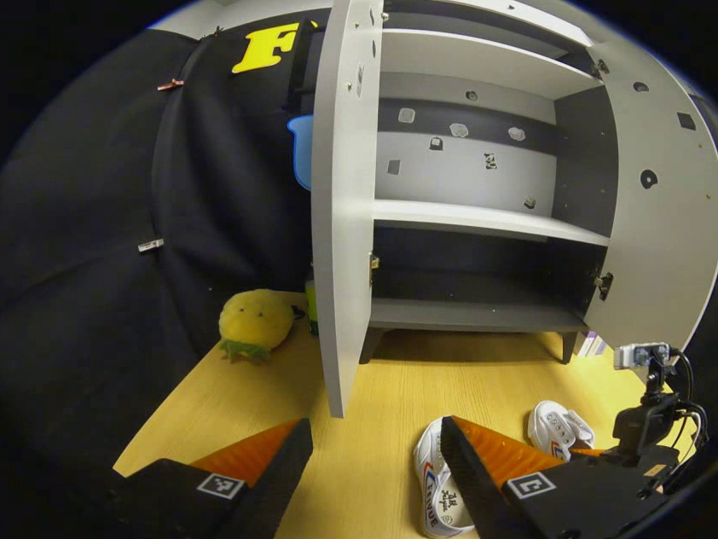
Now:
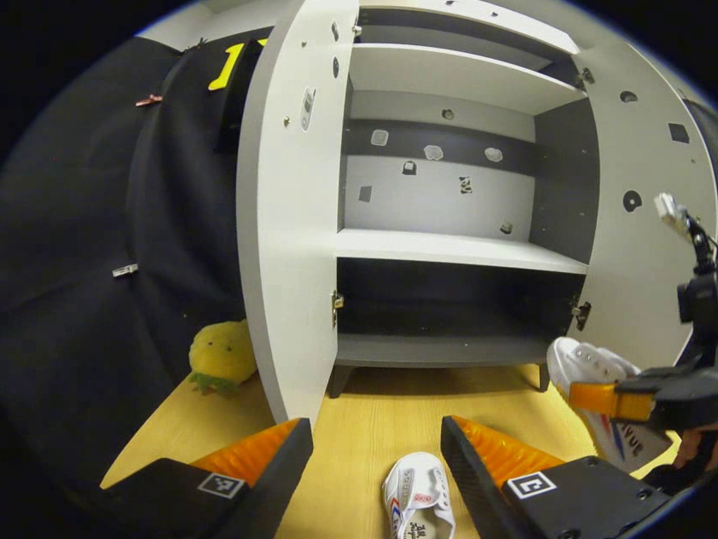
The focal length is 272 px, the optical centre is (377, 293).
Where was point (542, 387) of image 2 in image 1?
[565, 359]
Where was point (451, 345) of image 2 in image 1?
[480, 311]
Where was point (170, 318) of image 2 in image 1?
[196, 291]
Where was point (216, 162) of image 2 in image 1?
[244, 140]
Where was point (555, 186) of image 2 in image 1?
[576, 165]
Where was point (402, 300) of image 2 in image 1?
[431, 270]
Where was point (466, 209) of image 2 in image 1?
[492, 183]
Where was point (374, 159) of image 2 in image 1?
[402, 135]
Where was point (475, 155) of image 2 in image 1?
[499, 134]
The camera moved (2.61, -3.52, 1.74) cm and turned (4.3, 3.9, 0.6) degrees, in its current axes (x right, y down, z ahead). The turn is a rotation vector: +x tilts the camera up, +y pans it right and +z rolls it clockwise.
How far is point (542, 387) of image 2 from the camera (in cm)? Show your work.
Match in image 1: (565, 359)
Lens distortion: too large to triangulate
Estimated depth ≈ 49.0 cm
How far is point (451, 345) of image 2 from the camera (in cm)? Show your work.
Match in image 1: (480, 311)
Lens distortion: too large to triangulate
Estimated depth ≈ 47.1 cm
